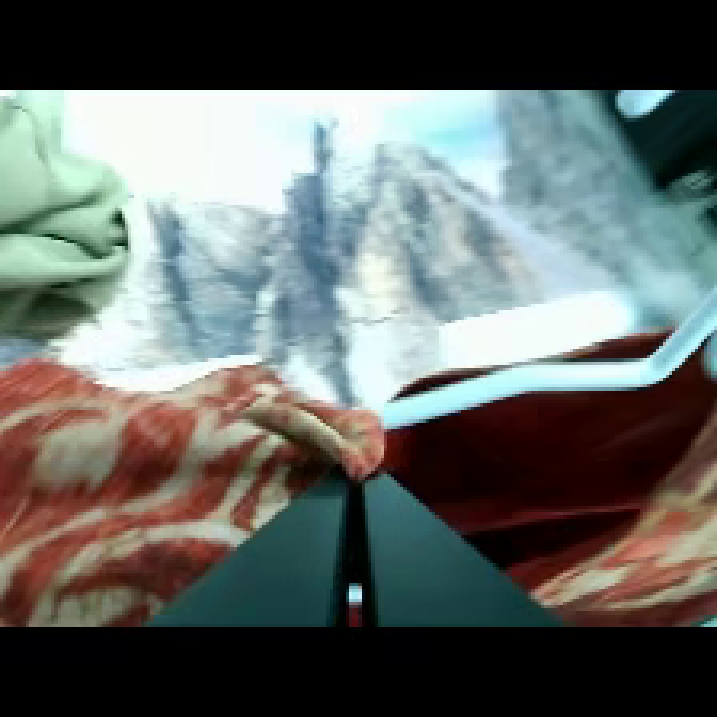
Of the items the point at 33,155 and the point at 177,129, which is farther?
the point at 177,129

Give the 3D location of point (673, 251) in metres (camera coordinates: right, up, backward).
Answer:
(0.481, 0.169, -1.090)

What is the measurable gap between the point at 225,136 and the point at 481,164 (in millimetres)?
350

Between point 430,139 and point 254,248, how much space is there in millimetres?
329

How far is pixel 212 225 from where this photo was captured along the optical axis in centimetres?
75.3

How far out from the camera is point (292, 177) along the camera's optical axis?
82.9 cm

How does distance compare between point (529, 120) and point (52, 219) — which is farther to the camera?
point (529, 120)

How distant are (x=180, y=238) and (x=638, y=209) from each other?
0.70m

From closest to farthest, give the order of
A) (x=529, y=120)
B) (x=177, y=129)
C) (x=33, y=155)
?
(x=33, y=155)
(x=177, y=129)
(x=529, y=120)

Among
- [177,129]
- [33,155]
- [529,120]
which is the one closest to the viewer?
[33,155]

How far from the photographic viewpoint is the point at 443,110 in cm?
99.9

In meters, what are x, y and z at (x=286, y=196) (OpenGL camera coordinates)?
(-0.051, 0.184, -0.812)

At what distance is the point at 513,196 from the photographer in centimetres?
98.4

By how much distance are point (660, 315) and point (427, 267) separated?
0.36m

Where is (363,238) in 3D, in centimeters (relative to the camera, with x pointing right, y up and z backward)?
(3.1, 14.4, -83.5)

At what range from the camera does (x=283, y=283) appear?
2.495 feet

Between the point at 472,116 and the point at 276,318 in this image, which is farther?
the point at 472,116

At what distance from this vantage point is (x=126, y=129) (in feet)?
2.48

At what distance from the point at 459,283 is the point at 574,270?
7.61 inches

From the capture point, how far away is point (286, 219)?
799 mm

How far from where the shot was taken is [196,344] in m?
0.69

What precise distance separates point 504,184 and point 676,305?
0.953 feet

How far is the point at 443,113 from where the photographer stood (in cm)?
99.7
